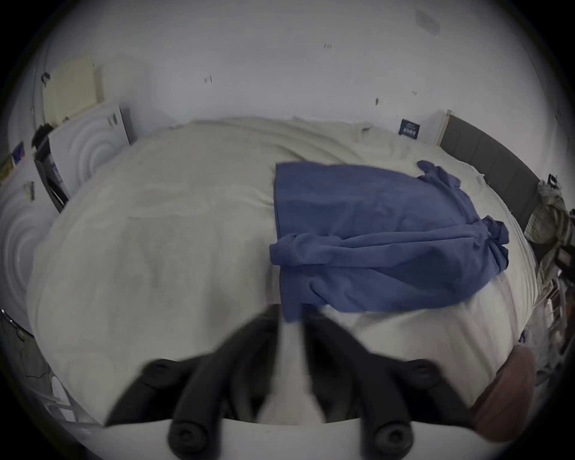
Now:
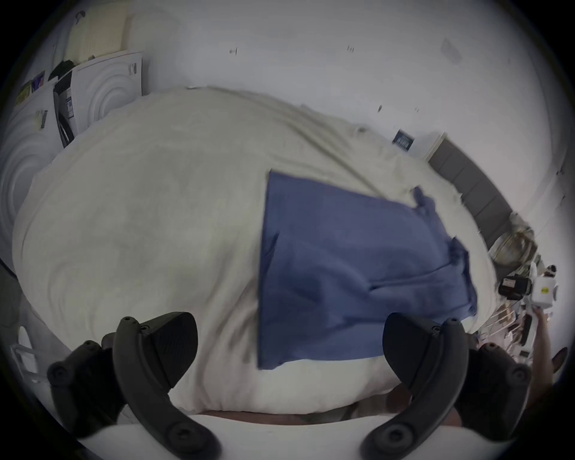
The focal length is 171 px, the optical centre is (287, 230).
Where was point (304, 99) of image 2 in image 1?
[295, 111]
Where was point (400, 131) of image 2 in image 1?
[403, 120]
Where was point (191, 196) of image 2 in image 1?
[166, 290]
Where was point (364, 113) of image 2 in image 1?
[362, 110]
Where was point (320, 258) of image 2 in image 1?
moved
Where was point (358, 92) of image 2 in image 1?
[349, 89]
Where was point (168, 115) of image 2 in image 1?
[146, 168]
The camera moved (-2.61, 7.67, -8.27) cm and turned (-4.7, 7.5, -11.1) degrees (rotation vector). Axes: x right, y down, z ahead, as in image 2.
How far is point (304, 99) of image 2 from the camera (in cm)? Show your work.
Match in image 1: (295, 111)
Lens distortion: too large to triangulate
Depth by eye ~ 84.8 cm
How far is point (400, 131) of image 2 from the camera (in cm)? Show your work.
Match in image 1: (403, 120)
Lens distortion: too large to triangulate
Depth by eye ~ 94.2 cm
